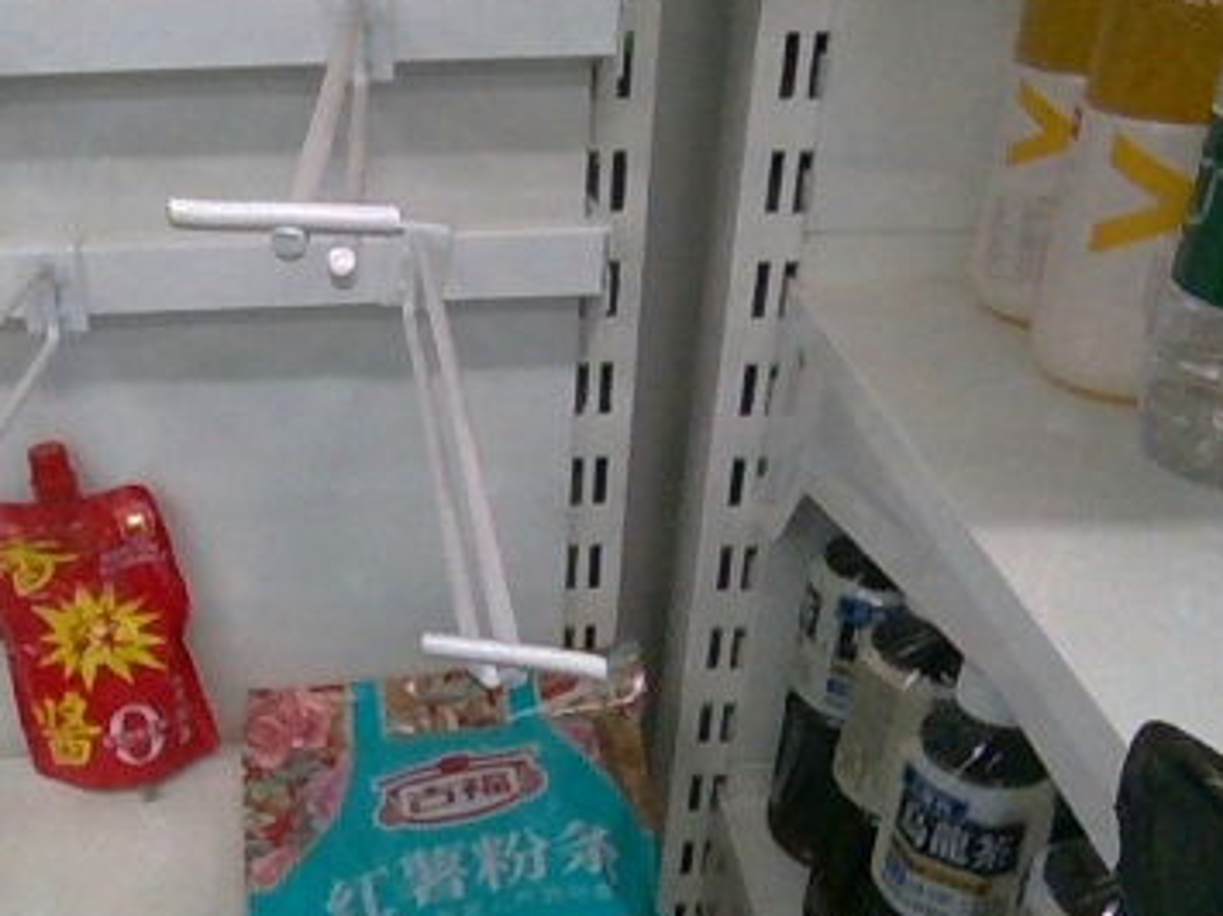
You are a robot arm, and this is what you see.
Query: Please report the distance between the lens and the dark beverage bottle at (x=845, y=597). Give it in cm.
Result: around 63.1 centimetres
